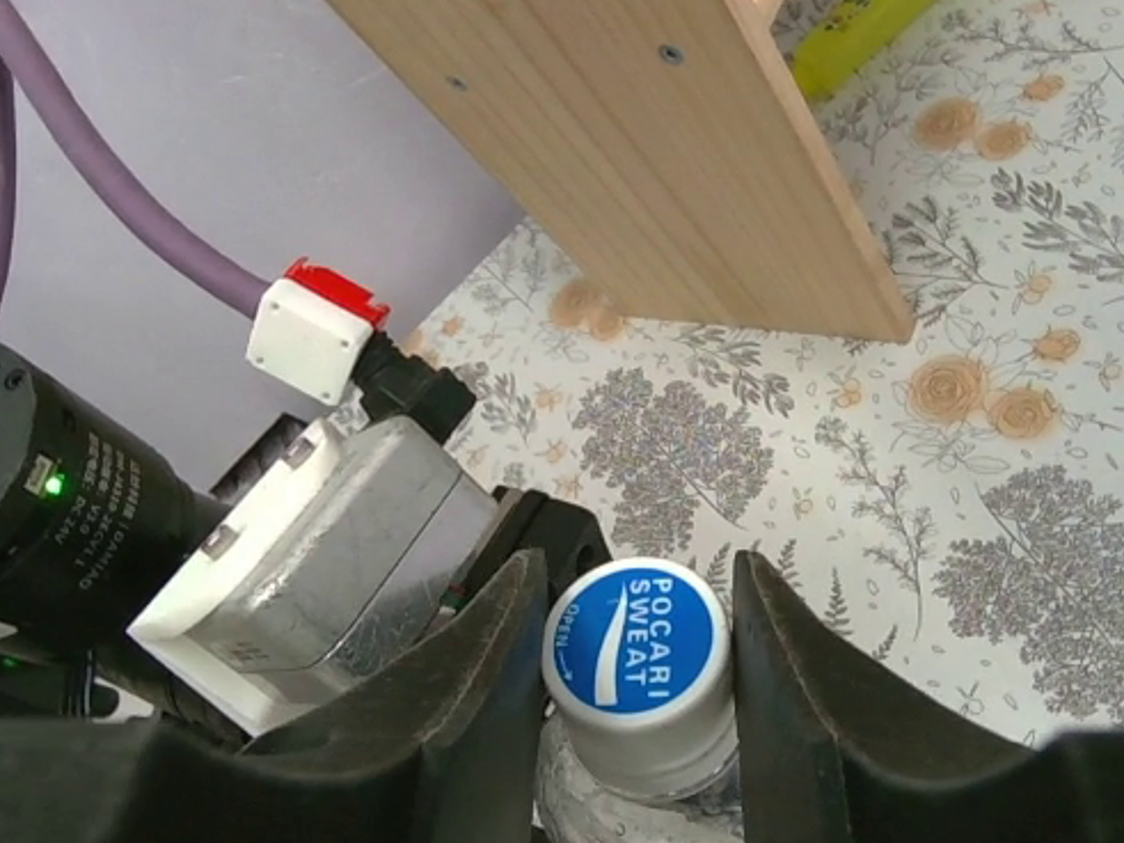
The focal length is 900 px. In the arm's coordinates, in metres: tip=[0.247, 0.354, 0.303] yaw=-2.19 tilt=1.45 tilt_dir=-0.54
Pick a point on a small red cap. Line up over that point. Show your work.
Small red cap: at (317, 278)
Spot straight below the gripper: (642, 574)
Offset right in the picture ~ -0.039 m
Offset up in the picture ~ 0.047 m
Picture right, in the arm's axes = (cos(yaw), sin(yaw)) = (cos(-2.19), sin(-2.19)) = (-0.580, -0.814)
Picture up, in the arm's axes = (-sin(yaw), cos(yaw)) = (0.814, -0.580)
Move = offset right * picture right + offset up * picture up = -0.039 * (-0.580, -0.814) + 0.047 * (0.814, -0.580) = (0.061, 0.004) m
New position = tip + move = (0.247, 0.354) + (0.061, 0.004) = (0.308, 0.358) m
Length of the move = sqrt(0.061**2 + 0.004**2) = 0.061 m
Lined up before the move (within 0.02 m)? 0.061 >= 0.02, so no
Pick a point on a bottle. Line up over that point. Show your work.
Bottle: at (637, 757)
Spot straight below the gripper: (642, 574)
Offset right in the picture ~ 0.002 m
Offset up in the picture ~ -0.030 m
Picture right, in the arm's axes = (cos(yaw), sin(yaw)) = (cos(-2.19), sin(-2.19)) = (-0.580, -0.814)
Picture up, in the arm's axes = (-sin(yaw), cos(yaw)) = (0.814, -0.580)
Move = offset right * picture right + offset up * picture up = 0.002 * (-0.580, -0.814) + (-0.030) * (0.814, -0.580) = (-0.026, 0.016) m
New position = tip + move = (0.247, 0.354) + (-0.026, 0.016) = (0.221, 0.370) m
Length of the move = sqrt((-0.026)**2 + 0.016**2) = 0.031 m
Lined up before the move (within 0.02 m)? 0.031 >= 0.02, so no
